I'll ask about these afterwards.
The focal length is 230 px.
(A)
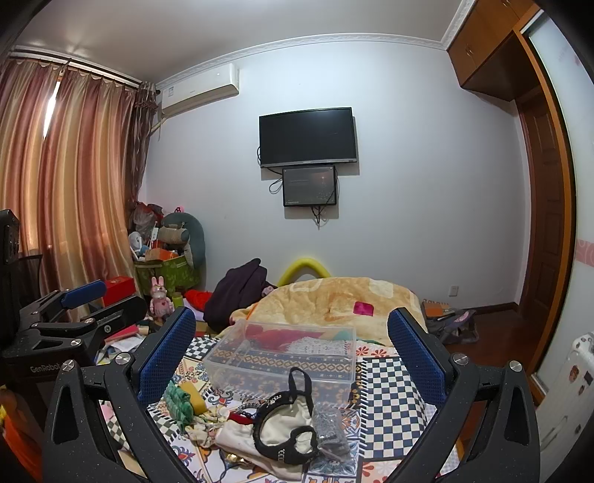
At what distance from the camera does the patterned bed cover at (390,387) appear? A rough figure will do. 0.3 m
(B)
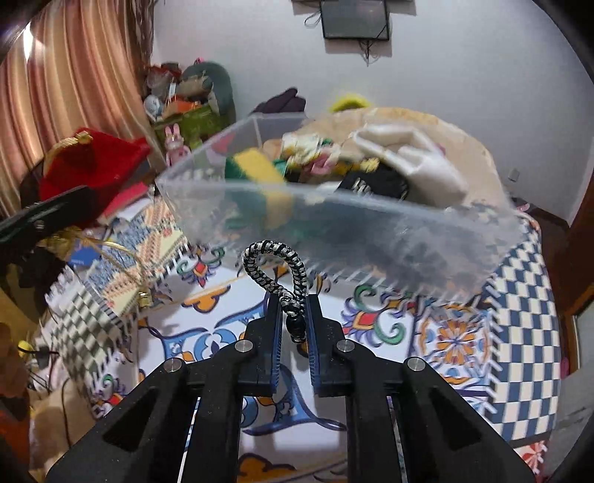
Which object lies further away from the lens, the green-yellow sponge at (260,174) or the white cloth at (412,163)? the green-yellow sponge
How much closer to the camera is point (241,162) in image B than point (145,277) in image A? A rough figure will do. 1.5 m
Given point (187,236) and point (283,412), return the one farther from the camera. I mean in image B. point (187,236)
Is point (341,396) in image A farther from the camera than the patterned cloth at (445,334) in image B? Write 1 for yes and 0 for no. 1
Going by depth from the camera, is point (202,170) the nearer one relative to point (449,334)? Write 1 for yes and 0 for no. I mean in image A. 0
